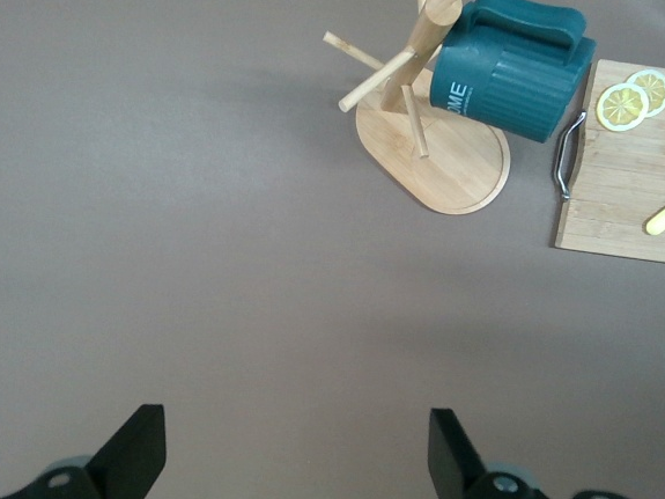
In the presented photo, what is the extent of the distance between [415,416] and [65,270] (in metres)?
0.528

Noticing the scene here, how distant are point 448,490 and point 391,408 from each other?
1.724 feet

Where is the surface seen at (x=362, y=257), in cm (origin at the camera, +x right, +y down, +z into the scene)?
(4.0, 1.1, 60.6)

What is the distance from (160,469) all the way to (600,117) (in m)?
0.633

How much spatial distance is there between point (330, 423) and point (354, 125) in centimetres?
41.1

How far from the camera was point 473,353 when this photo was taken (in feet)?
2.031

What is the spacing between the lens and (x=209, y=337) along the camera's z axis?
2.022 feet

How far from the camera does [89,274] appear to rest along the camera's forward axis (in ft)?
1.992

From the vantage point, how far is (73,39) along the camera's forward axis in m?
0.577

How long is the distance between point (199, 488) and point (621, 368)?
0.626 metres

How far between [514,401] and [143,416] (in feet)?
1.988

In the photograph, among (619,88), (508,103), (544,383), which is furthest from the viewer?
(544,383)

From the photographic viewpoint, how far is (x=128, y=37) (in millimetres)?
577

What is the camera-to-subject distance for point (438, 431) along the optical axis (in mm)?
137

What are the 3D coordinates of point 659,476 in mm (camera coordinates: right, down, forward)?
(471, 327, 637)

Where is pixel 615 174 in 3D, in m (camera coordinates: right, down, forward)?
(0.366, -0.097, 0.584)

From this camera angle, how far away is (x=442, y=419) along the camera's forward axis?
0.143m

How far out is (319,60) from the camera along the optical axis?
58.1cm

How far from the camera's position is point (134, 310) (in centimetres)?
61.2

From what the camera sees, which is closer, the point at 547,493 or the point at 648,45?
the point at 648,45

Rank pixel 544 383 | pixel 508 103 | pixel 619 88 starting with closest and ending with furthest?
pixel 508 103, pixel 619 88, pixel 544 383

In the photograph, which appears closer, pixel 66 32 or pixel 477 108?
pixel 477 108

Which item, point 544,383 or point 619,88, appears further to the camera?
point 544,383
